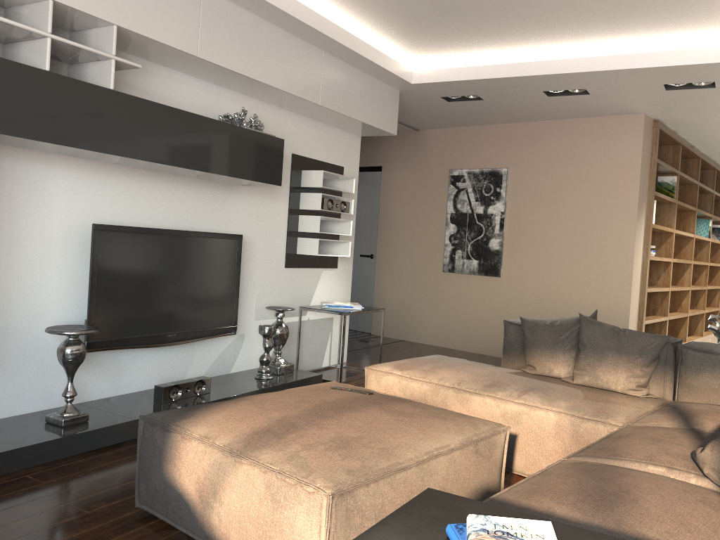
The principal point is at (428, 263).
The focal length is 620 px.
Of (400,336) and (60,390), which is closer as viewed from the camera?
(60,390)

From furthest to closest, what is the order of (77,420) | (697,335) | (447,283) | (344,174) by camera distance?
1. (697,335)
2. (447,283)
3. (344,174)
4. (77,420)

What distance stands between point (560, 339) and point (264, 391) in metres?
1.95

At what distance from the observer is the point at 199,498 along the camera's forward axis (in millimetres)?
2087

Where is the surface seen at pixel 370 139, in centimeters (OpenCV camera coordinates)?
(-72, -156, 777)

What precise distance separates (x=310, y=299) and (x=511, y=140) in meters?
2.83

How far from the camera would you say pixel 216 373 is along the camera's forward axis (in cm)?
433

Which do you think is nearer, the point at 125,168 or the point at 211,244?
the point at 125,168

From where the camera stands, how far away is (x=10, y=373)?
10.2 feet

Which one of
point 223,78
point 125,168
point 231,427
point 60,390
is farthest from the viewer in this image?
point 223,78

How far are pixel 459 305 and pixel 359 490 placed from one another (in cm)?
510

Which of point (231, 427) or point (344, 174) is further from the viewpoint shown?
point (344, 174)

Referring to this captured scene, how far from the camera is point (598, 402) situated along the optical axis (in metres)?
2.99

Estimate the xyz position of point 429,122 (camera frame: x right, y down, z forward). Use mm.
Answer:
(15, -1563, 6847)

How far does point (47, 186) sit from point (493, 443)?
2592 mm

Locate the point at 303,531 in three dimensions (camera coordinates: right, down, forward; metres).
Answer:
(-0.36, 0.78, 1.81)

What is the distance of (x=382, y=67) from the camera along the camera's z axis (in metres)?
4.88

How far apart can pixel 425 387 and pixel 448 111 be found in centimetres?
363

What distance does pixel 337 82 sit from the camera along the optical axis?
4.70 metres

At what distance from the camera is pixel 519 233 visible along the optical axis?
6.49 metres

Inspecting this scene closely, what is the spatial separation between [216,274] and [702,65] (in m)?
3.61

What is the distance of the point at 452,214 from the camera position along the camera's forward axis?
22.9ft

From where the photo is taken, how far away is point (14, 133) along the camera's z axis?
2.67 meters
